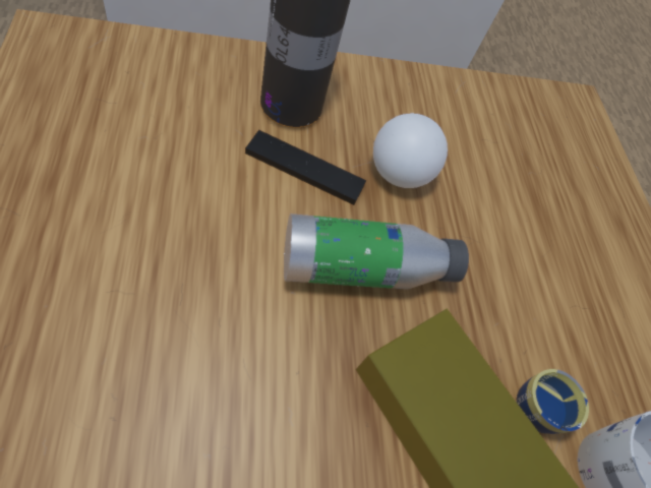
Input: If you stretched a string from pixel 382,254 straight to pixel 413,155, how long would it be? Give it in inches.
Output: 3.4
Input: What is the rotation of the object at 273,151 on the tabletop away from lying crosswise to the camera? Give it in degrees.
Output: 24
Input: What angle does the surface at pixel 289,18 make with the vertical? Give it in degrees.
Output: 0
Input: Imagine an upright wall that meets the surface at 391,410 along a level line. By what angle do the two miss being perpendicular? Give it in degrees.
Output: 90
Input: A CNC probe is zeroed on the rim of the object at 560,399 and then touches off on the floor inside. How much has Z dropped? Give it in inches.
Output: 0.7
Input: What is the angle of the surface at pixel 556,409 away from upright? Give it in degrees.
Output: 90
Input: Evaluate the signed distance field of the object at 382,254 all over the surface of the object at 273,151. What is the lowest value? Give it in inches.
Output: 1.4
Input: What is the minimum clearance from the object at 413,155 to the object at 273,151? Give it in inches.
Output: 0.5
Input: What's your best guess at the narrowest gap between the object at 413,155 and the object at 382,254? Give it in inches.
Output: 1.6
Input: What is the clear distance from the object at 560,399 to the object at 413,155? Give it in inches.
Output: 6.1
